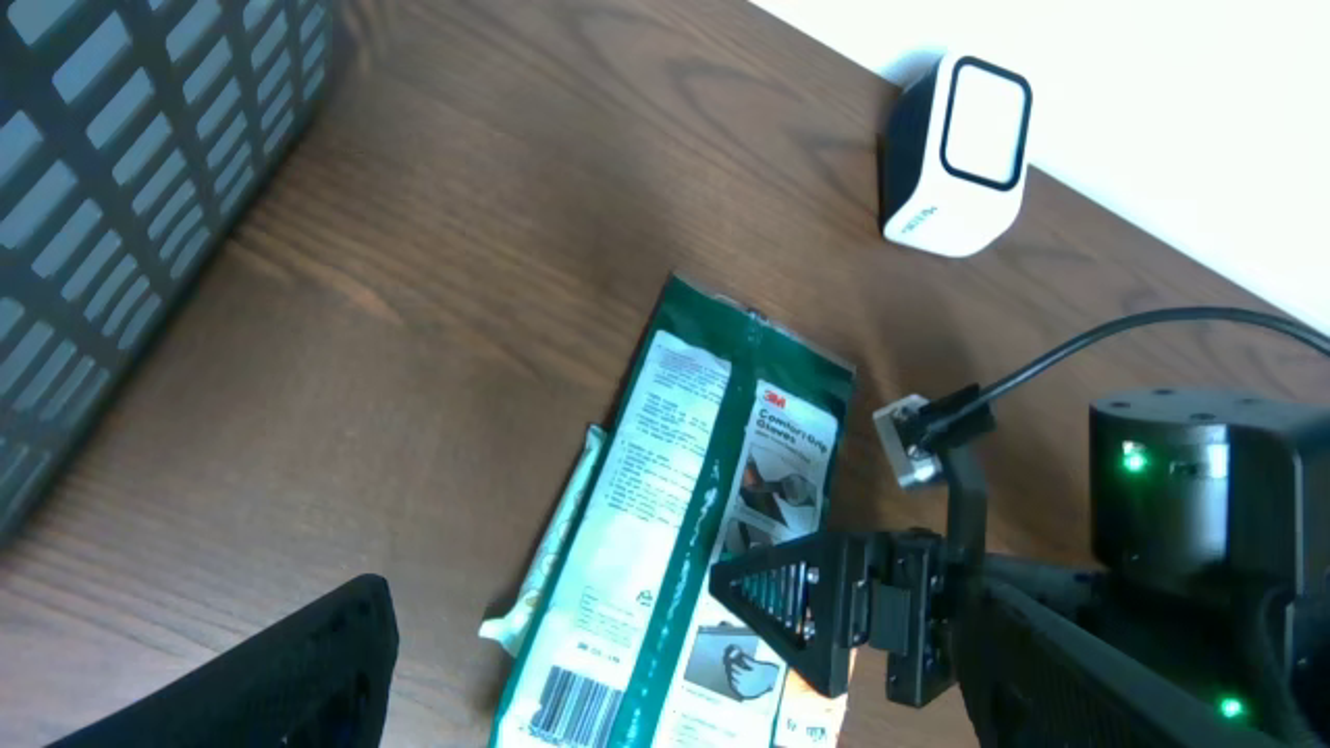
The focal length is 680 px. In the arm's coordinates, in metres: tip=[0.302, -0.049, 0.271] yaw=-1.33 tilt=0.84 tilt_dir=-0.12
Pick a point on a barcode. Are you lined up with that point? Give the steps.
Barcode: pixel (578, 703)
Going straight down, the gripper lands at: (461, 594)
Offset right in the image ≈ 0.051 m
Offset up in the image ≈ -0.047 m
Image right, in the arm's axes = (cos(yaw), sin(yaw)) = (cos(-1.33), sin(-1.33)) = (0.238, -0.971)
Image up, in the arm's axes = (-sin(yaw), cos(yaw)) = (0.971, 0.238)
Move = offset right * image right + offset up * image up = 0.051 * (0.238, -0.971) + (-0.047) * (0.971, 0.238) = (-0.033, -0.061) m
Target = tip + move = (0.302, -0.049) + (-0.033, -0.061) = (0.269, -0.110) m
Distance to move = sqrt((-0.033)^2 + (-0.061)^2) = 0.069 m
Lined up (within 0.02 m)? 0.069 >= 0.02, so no
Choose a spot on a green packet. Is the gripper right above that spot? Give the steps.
Green packet: pixel (645, 672)
Going straight down, the gripper lands at: (461, 594)
Offset right in the image ≈ 0.083 m
Offset up in the image ≈ -0.034 m
Image right, in the arm's axes = (cos(yaw), sin(yaw)) = (cos(-1.33), sin(-1.33)) = (0.238, -0.971)
Image up, in the arm's axes = (-sin(yaw), cos(yaw)) = (0.971, 0.238)
Move = offset right * image right + offset up * image up = 0.083 * (0.238, -0.971) + (-0.034) * (0.971, 0.238) = (-0.013, -0.089) m
Target = tip + move = (0.302, -0.049) + (-0.013, -0.089) = (0.289, -0.138) m
Distance to move = sqrt((-0.013)^2 + (-0.089)^2) = 0.090 m
Lined up (within 0.02 m)? 0.090 >= 0.02, so no
